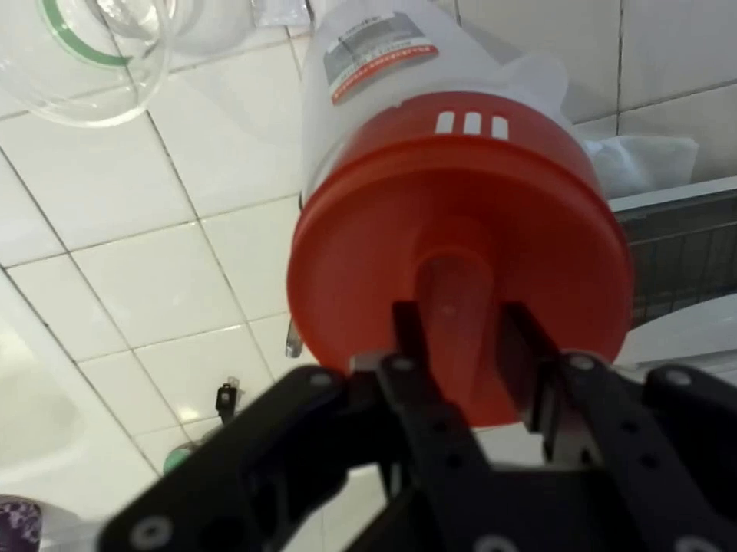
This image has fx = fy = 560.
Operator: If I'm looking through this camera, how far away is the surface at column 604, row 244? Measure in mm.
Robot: That's 166 millimetres.
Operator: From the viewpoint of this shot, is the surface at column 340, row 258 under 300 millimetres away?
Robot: Yes
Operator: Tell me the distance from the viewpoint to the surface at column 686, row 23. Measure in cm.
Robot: Somewhere near 39.6 centimetres.
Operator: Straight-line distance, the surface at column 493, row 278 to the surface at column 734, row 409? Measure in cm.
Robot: They're about 6.6 centimetres apart.
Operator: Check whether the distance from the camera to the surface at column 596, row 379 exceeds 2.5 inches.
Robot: Yes
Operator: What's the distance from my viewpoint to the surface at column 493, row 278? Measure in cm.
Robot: Somewhere near 16.0 centimetres.
